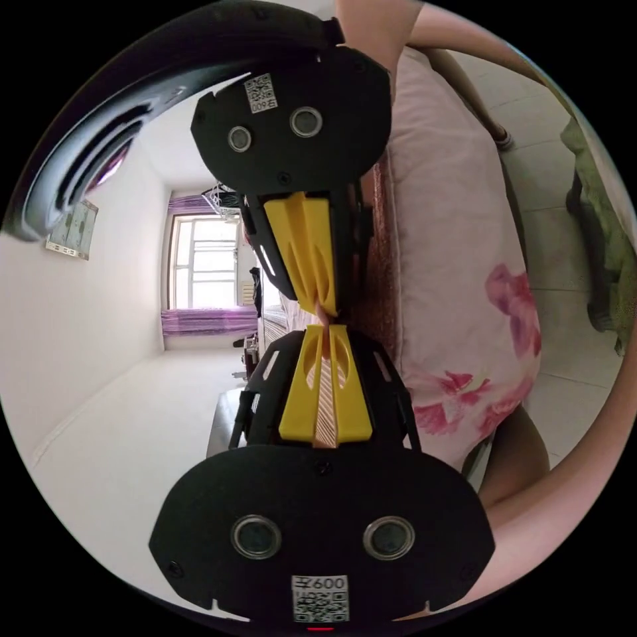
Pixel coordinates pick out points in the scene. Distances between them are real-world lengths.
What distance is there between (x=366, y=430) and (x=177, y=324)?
284.13 inches

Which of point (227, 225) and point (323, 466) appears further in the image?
point (227, 225)

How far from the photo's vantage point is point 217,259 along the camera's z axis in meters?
6.046

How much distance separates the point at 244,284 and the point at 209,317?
1.720 m

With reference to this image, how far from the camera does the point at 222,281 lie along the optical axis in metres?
6.238

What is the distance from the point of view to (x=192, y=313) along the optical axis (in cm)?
548.5

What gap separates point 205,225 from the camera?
558.2 centimetres

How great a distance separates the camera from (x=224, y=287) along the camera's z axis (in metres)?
6.291

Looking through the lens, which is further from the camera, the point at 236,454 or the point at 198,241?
the point at 198,241

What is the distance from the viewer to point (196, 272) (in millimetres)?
5720

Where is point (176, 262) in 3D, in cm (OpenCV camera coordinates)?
(-524.6, -225.4, 529.9)

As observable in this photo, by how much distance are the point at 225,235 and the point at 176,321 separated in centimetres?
354.6

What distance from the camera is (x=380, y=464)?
4.7cm

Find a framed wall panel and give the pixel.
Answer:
(71, 229)

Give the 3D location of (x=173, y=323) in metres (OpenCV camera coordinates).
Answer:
(-5.087, -0.079, 5.226)

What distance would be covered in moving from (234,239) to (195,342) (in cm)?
399.0

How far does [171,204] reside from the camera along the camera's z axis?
14.790 ft

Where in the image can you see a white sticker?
(320, 597)
